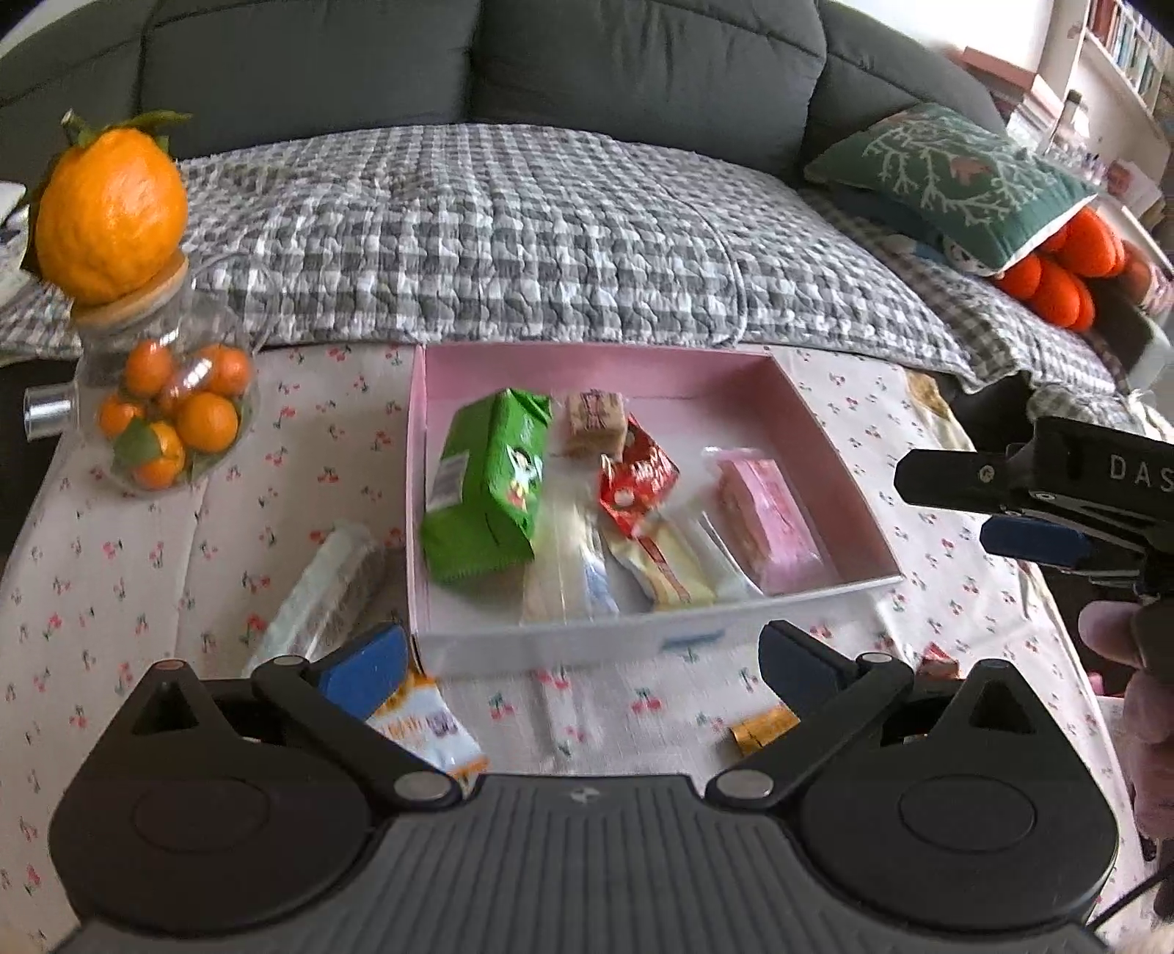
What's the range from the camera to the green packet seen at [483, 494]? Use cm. Approx. 24.0 cm
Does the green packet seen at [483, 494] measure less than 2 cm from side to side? No
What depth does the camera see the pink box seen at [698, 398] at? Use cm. Approx. 39.3 cm
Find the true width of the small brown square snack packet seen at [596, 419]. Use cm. Approx. 3.5 cm
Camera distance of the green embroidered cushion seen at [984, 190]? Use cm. Approx. 51.3 cm
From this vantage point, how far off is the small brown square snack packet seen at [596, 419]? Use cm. Approx. 32.5 cm
